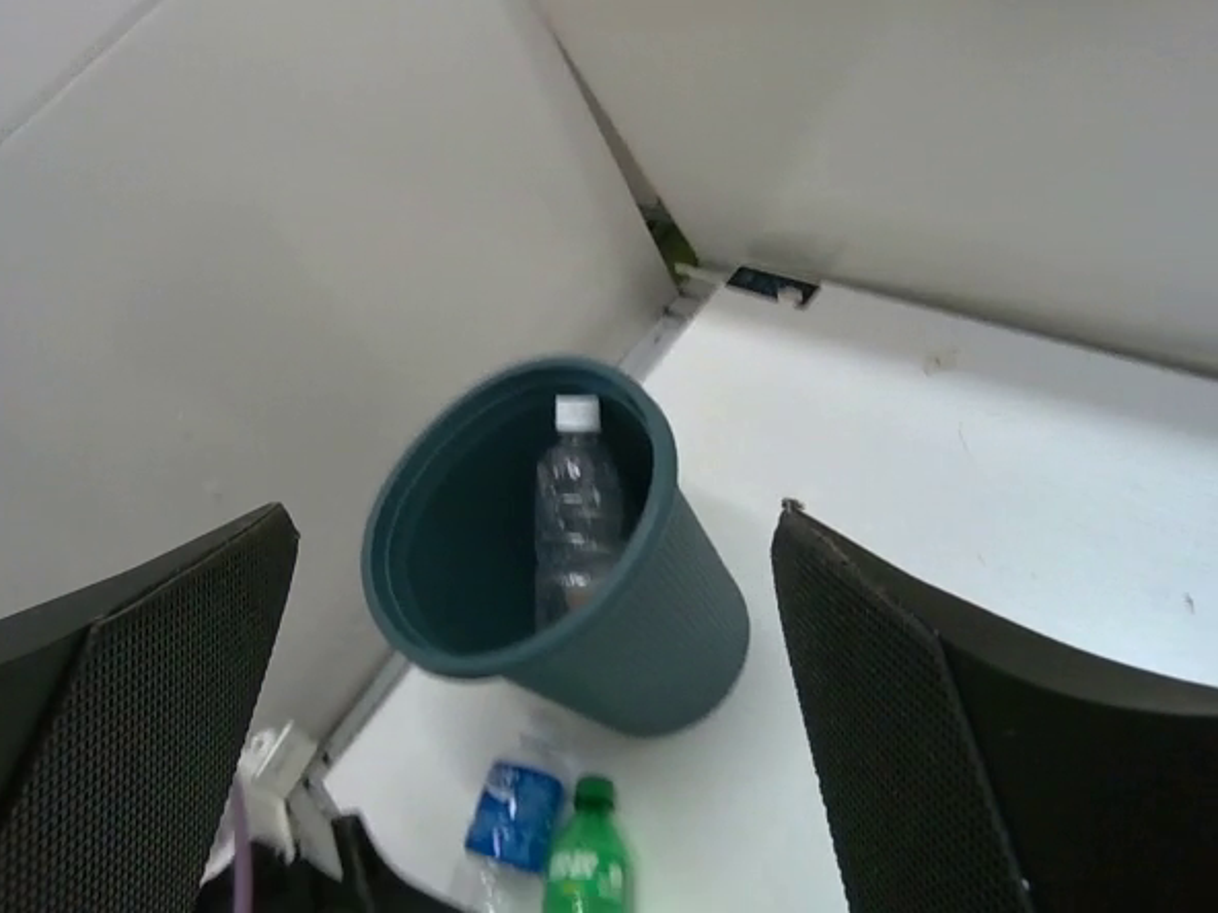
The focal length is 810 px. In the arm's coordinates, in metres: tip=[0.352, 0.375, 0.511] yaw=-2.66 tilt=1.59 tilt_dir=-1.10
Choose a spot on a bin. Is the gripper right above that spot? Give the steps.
Bin: pixel (677, 626)
Spot straight below the gripper: below the picture
Error right in the picture: about -0.106 m
Error up in the picture: about 0.159 m
Picture right, in the arm's axes = (cos(yaw), sin(yaw)) = (cos(-2.66), sin(-2.66)) = (-0.886, -0.463)
Picture up, in the arm's axes = (-sin(yaw), cos(yaw)) = (0.463, -0.886)
Move = error right * picture right + error up * picture up = -0.106 * (-0.886, -0.463) + 0.159 * (0.463, -0.886) = (0.168, -0.092) m
New position = tip + move = (0.352, 0.375) + (0.168, -0.092) = (0.520, 0.283) m
Distance to move = sqrt(0.168^2 + (-0.092)^2) = 0.192 m
Lined up (within 0.02 m)? 0.192 >= 0.02, so no
